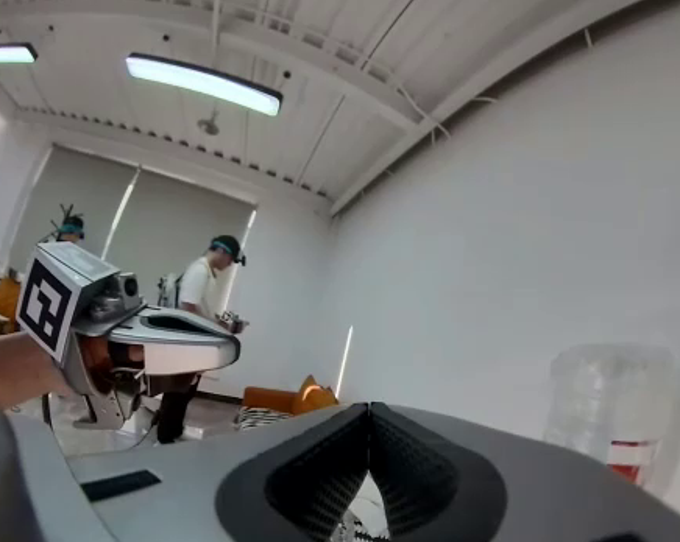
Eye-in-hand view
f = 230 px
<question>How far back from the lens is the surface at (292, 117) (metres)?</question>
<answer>The camera is 1.917 m from the surface at (292, 117).</answer>
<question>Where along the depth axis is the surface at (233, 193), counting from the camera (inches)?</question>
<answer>114.6 in.</answer>
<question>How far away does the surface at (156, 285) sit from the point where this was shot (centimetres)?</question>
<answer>244.8 cm.</answer>
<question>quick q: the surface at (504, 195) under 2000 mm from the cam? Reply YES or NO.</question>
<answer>YES</answer>
